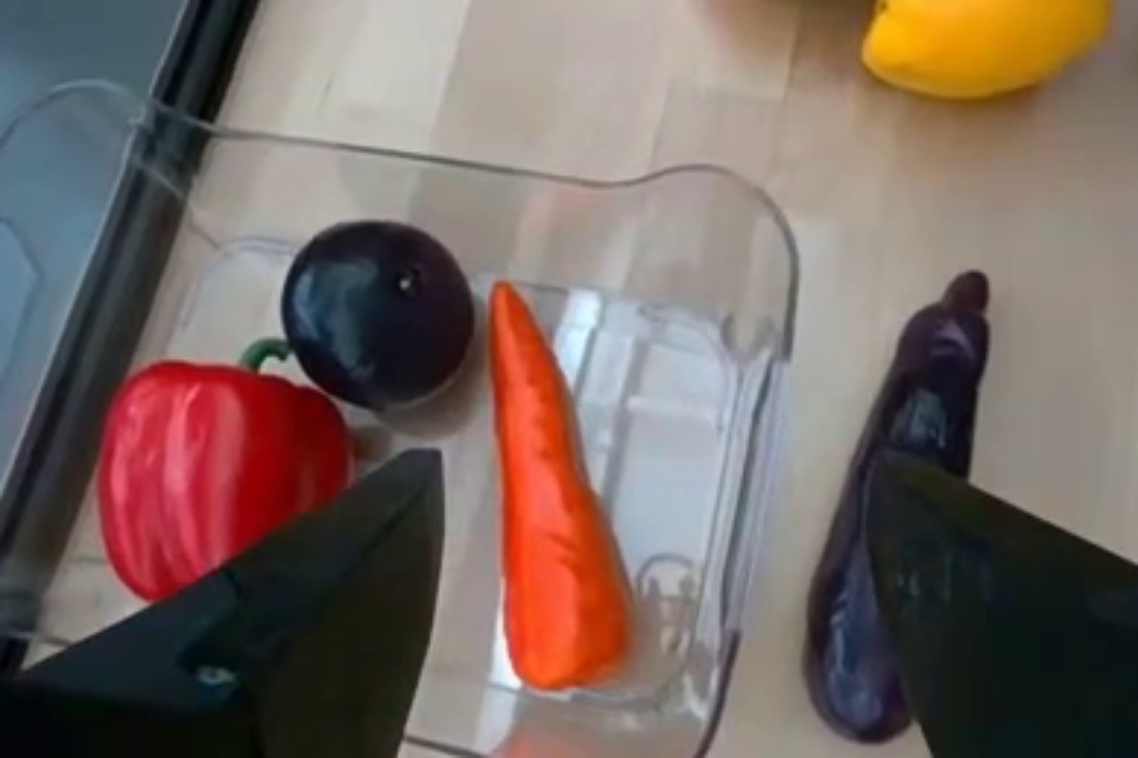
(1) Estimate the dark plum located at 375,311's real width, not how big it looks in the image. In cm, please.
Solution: Somewhere near 6.9 centimeters.
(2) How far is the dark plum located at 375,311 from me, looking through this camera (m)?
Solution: It's 0.315 meters away.
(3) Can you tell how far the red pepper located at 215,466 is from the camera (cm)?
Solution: It's roughly 29.4 centimeters from the lens.
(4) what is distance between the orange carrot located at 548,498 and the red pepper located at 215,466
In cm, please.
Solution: Looks like 10.6 centimeters.
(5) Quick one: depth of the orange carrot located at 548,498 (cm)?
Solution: The depth is 31.5 centimeters.
